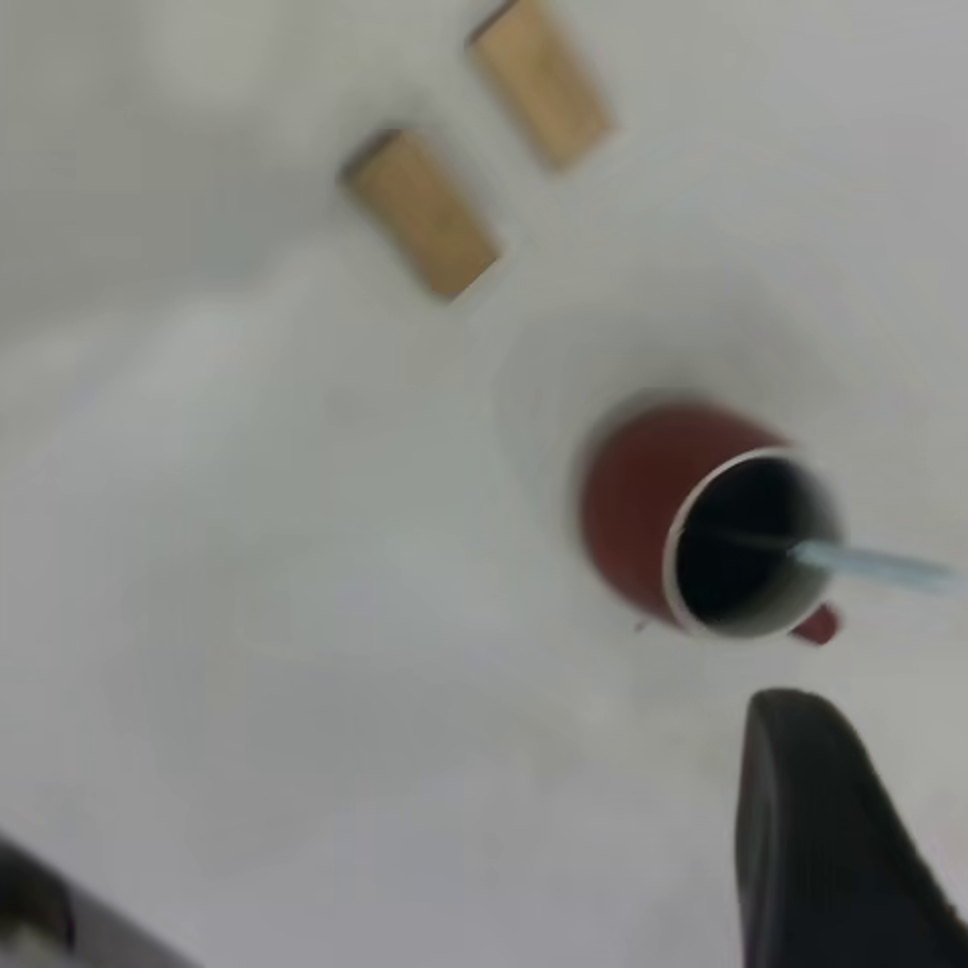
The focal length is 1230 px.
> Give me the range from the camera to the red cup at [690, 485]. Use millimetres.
469 mm
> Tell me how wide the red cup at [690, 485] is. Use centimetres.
10.8 cm
